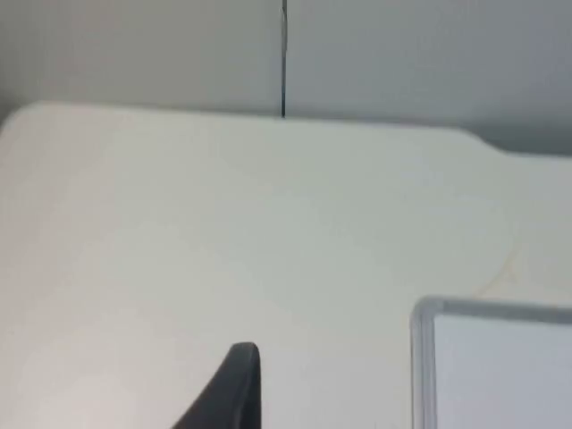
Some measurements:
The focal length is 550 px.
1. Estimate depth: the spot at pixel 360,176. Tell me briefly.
Maybe 0.552 metres.
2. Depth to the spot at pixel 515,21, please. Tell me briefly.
Roughly 0.483 metres.
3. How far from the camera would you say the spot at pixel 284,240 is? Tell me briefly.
0.508 metres or so.
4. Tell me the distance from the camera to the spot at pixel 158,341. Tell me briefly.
About 0.451 metres.
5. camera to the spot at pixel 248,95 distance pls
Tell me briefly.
It's roughly 0.595 metres from the lens.
